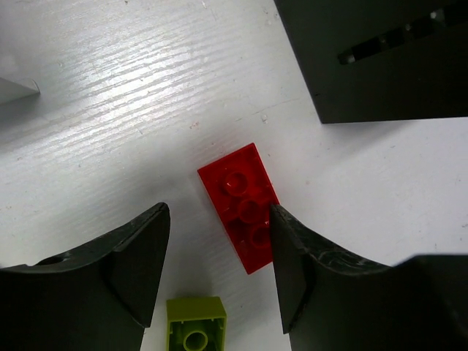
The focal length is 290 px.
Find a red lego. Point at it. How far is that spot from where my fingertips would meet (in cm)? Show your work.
Where the fingertips would meet: pixel (218, 210), depth ≈ 14.9 cm
Red lego: pixel (236, 182), depth ≈ 15.6 cm
Ahead = object depth - fingertip depth = 15.6 - 14.9 = 0.7 cm
Right of the fingertips ≈ 1.0 cm
Down from the fingertips ≈ -1.4 cm
Distance = √(ahead² + right² + down²) = √(0.7² + 1.0² + (-1.4)²) = 1.9 cm
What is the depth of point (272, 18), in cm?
15.9
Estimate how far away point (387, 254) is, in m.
0.204
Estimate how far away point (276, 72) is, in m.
0.164
